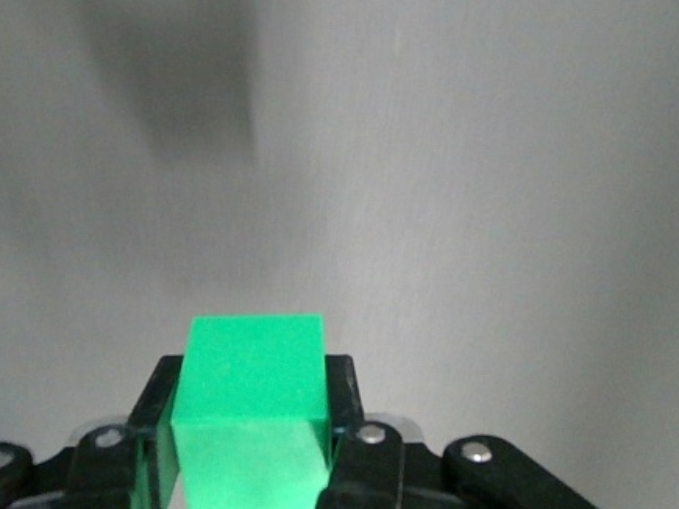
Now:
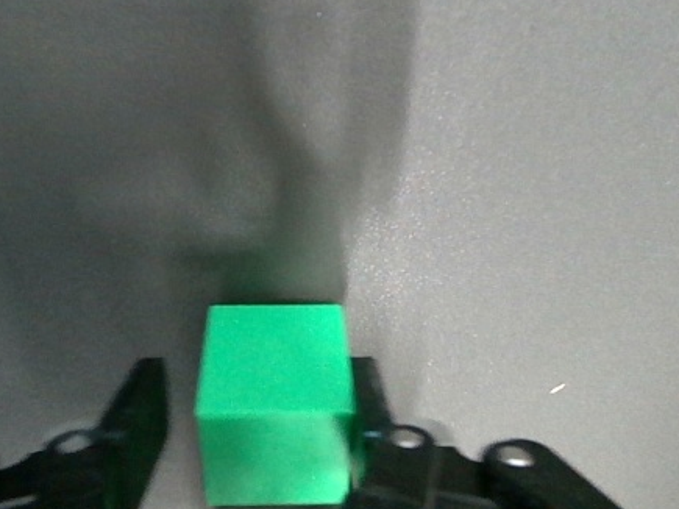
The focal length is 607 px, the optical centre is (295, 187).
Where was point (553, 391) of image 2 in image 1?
out of view
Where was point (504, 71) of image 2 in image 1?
hidden
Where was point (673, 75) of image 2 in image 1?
hidden
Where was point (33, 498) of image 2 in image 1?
on the gripper
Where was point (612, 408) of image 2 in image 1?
out of view
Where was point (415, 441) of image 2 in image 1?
on the gripper
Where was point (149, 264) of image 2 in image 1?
out of view
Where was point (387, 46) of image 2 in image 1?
hidden
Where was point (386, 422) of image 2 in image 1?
on the gripper
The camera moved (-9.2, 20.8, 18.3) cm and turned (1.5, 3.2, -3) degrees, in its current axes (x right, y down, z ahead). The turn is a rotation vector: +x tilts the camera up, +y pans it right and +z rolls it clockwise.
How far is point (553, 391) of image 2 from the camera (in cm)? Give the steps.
Match in image 1: out of view, so can't triangulate
Depth by eye ≈ 19.3 cm
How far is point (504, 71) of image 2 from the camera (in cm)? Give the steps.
Match in image 1: hidden, so can't triangulate
Depth by eye ≈ 14.1 cm
